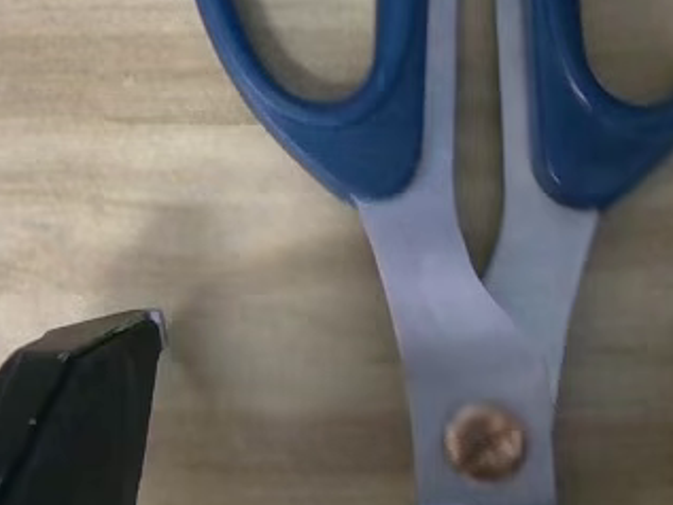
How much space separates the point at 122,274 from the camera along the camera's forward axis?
11.7cm

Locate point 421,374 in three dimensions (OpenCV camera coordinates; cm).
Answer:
(1.1, 1.5, 10.4)

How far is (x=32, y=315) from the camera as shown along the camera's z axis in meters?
0.118

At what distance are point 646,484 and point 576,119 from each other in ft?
0.155

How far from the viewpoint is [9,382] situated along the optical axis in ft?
0.252

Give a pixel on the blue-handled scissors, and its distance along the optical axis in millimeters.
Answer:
(476,7), 116 millimeters

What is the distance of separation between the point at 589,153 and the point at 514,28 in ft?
0.067

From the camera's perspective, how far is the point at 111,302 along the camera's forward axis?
0.117m

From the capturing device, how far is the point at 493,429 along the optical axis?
101 millimetres

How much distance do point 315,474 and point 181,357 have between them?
24 mm

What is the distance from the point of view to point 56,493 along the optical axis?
0.240ft

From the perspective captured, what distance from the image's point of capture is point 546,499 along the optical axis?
3.88 inches

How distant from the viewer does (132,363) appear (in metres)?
0.092

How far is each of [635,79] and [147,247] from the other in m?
0.071

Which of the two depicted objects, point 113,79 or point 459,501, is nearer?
point 459,501

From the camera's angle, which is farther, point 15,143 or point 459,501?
point 15,143

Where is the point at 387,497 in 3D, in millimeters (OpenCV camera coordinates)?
(7, 32, 107)
